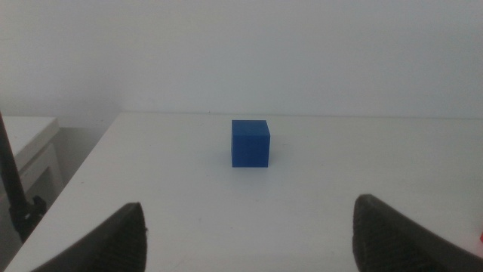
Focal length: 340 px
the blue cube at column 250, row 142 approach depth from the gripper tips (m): 0.335
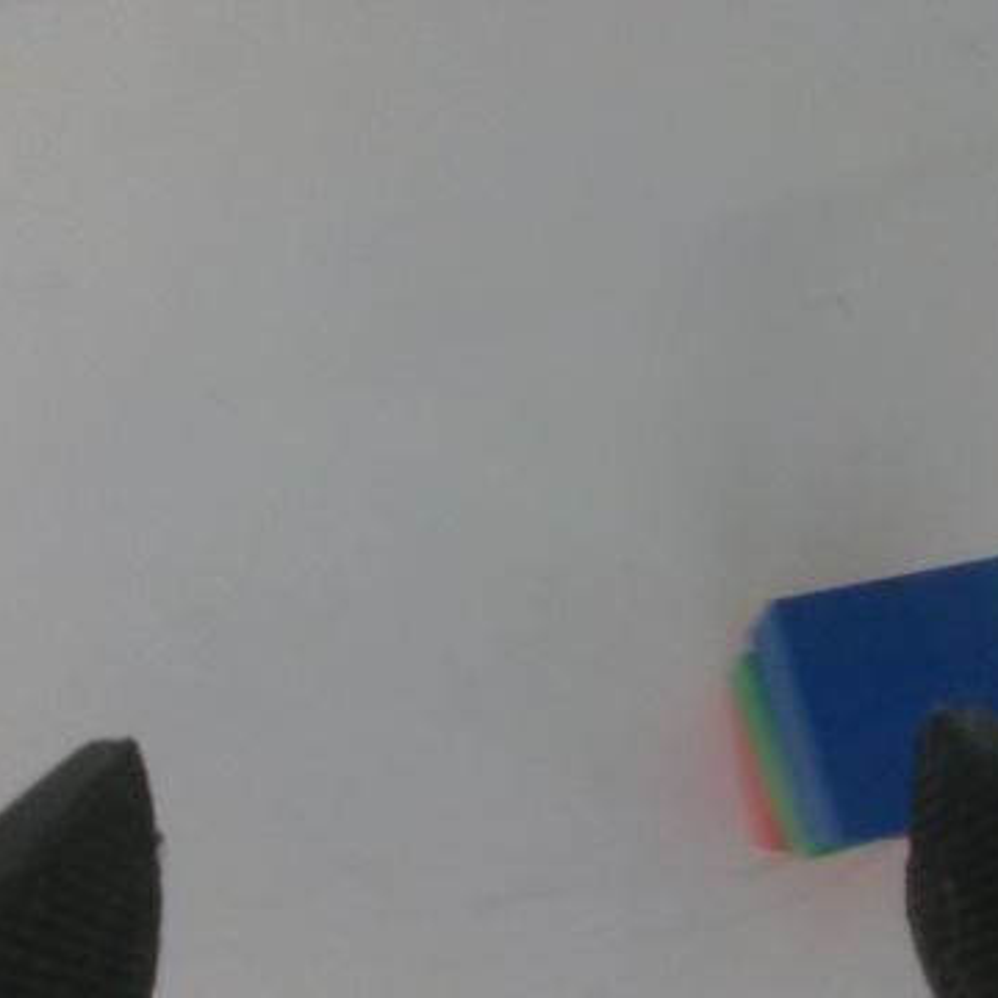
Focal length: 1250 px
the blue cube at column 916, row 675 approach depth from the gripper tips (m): 0.121
